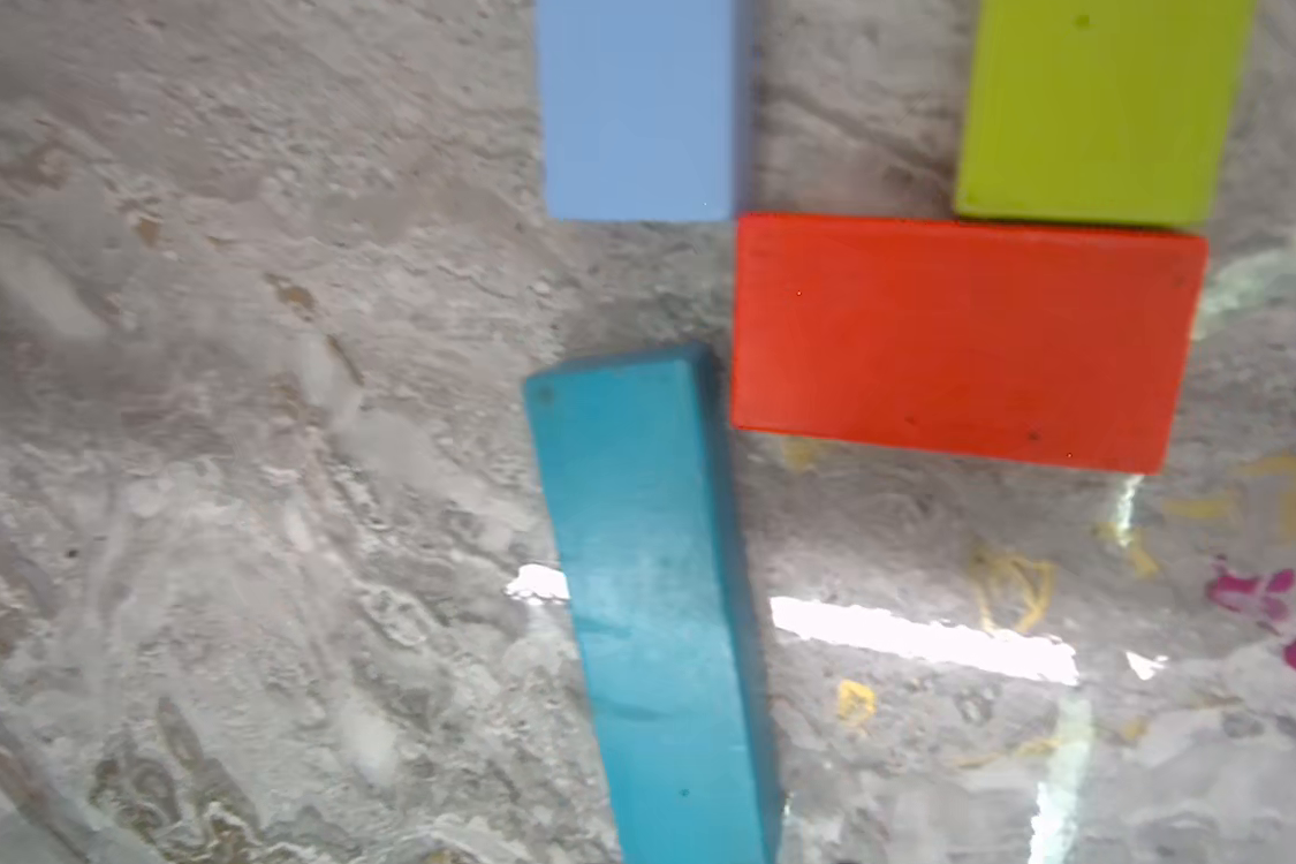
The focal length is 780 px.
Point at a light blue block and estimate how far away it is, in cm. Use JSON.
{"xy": [630, 424], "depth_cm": 12.3}
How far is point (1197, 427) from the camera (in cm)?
11.5
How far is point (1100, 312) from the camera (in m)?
0.100
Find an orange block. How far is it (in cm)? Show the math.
Position in the image: (960, 338)
Opposite edges: (735, 325), (1185, 354)
Span in the image = √((1185 − 735)² + (354 − 325)²) = 451 px
Real span ≈ 5.9 cm
Depth = focal length × real span ÷ span in the image = 780 × 5.9 ÷ 451 = 10.2 cm
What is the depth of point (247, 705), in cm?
18.2
